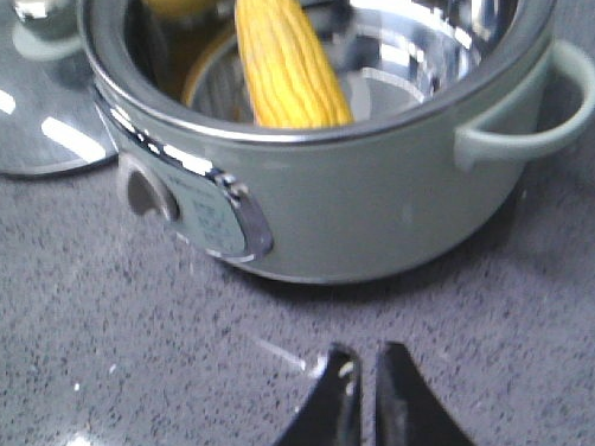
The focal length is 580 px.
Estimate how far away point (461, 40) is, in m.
0.35
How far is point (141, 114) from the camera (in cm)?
24.4
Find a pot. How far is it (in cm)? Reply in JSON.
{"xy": [369, 196], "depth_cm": 24.7}
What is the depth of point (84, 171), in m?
0.40
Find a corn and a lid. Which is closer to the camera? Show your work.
Corn: pixel (283, 58), depth ≈ 29.6 cm
Lid: pixel (31, 90), depth ≈ 44.6 cm
Comparison: 29.6 < 44.6
Closer: corn
